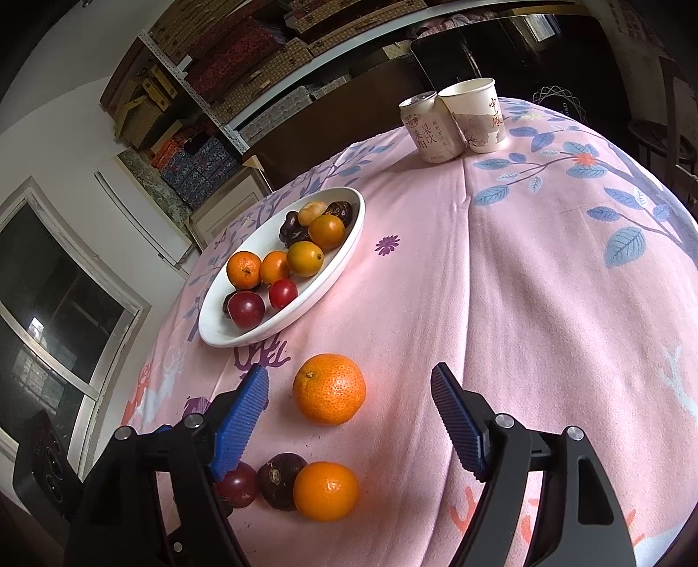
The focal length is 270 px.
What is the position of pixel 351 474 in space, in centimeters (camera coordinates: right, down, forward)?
(0.0, 9.4, 12.1)

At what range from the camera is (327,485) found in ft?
0.364

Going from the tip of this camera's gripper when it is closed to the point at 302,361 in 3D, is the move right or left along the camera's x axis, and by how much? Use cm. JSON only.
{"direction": "left", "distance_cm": 4.2}

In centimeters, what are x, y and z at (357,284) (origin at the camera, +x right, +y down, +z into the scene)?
(0.6, -1.2, 24.2)

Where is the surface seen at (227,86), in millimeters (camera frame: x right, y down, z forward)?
(-541, -923, 807)

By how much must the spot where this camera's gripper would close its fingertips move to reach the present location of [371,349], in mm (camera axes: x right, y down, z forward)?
(14, 0, 61)

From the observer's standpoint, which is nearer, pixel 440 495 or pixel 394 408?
pixel 440 495

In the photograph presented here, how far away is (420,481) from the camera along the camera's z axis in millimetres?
111

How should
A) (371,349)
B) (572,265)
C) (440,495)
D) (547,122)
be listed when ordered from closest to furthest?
(440,495) < (572,265) < (371,349) < (547,122)

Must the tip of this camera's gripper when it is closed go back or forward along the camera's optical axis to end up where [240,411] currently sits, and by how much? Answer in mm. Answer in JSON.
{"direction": "back", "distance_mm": 46}

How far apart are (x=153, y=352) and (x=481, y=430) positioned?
0.587 m

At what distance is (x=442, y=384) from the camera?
9.9 centimetres

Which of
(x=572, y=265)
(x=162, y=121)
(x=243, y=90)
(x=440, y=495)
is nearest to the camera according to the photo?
(x=440, y=495)

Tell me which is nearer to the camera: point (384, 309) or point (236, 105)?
point (384, 309)

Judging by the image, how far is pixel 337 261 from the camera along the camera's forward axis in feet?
0.724

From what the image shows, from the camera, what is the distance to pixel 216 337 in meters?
0.276

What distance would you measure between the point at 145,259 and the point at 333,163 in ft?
4.235

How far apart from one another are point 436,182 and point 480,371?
8.92 inches

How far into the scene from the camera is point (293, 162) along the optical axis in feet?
3.665

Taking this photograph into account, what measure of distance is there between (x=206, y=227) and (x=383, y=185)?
4.484 ft

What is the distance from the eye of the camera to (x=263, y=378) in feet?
0.360

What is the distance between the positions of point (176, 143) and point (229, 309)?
1577 mm

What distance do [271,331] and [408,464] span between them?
6.10 inches

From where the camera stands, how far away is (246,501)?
13.8 cm

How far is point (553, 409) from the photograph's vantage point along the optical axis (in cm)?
9.6

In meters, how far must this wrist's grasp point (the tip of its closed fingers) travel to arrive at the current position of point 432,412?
0.051

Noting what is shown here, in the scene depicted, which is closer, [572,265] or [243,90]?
[572,265]
